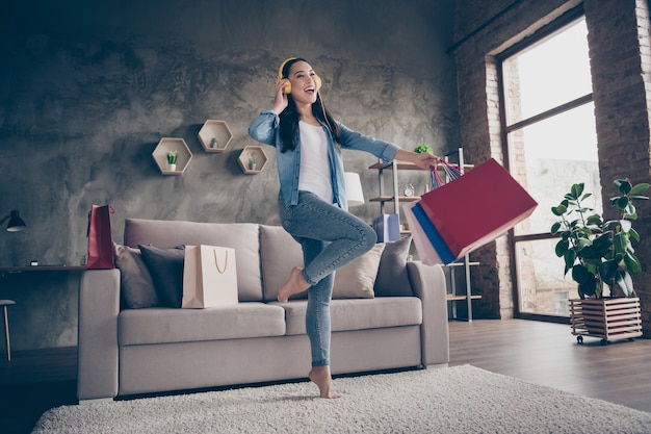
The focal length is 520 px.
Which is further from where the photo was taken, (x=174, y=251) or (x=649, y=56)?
(x=649, y=56)

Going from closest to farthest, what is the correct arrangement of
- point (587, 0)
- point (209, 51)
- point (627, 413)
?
point (627, 413), point (587, 0), point (209, 51)

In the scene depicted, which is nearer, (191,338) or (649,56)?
(191,338)

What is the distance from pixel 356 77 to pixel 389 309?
3592 millimetres

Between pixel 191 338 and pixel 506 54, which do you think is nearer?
pixel 191 338

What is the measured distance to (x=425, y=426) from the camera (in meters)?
1.71

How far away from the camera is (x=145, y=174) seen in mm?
4852

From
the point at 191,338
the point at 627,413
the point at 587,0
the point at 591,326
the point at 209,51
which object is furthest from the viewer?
the point at 209,51

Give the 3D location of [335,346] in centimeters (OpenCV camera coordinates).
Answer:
(5, 64, 258)

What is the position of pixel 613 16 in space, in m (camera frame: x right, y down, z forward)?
(2.28, -1.59, 4.11)

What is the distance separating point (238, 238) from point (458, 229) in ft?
5.51

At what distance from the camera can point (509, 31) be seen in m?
5.26

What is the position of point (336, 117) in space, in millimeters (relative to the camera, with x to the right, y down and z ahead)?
(117, -1071, 5562)

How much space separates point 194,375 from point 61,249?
110 inches

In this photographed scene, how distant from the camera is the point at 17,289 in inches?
171

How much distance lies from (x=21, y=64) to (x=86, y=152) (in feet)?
3.10

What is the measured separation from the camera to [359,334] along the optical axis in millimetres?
2650

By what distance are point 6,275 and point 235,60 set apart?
2862mm

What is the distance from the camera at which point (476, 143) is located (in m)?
5.74

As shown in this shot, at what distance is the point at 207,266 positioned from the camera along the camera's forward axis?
8.03 ft

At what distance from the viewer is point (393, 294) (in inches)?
115

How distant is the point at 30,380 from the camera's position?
2.90 m

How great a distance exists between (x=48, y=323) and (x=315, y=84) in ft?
11.7
